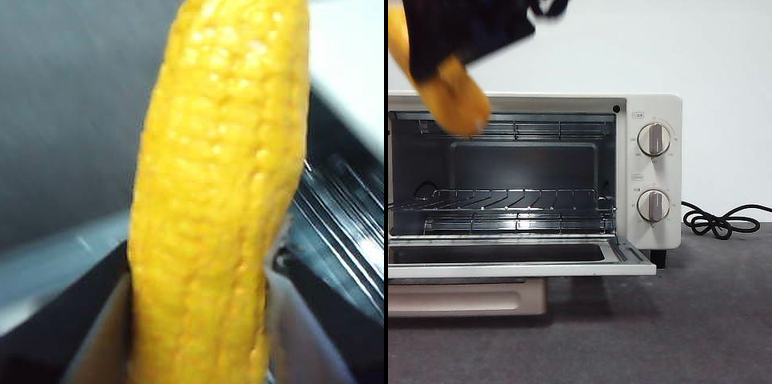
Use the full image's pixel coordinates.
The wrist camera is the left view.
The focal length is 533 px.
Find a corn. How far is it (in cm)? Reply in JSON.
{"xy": [222, 191], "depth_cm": 10.2}
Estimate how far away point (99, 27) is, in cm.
52.8
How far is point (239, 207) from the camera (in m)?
0.10
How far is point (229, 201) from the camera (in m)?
0.10
